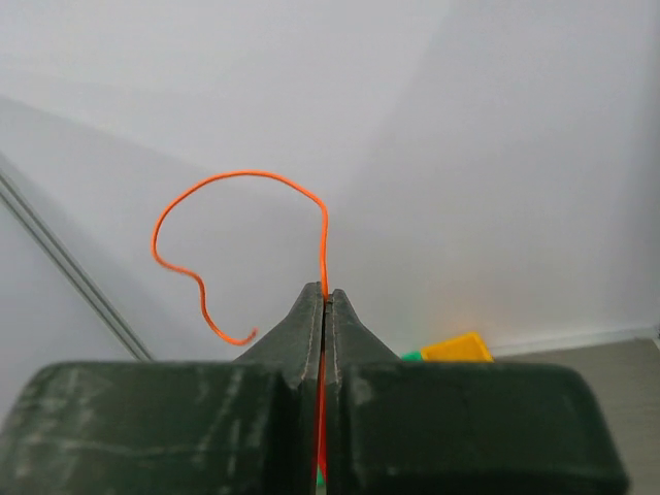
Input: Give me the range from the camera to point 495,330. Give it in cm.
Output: 84.7cm
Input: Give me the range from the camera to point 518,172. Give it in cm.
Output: 66.1cm
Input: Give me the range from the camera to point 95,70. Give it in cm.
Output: 68.0cm
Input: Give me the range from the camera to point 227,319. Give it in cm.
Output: 95.8cm
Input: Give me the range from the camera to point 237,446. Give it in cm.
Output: 3.2cm
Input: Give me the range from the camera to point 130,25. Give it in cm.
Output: 63.1cm
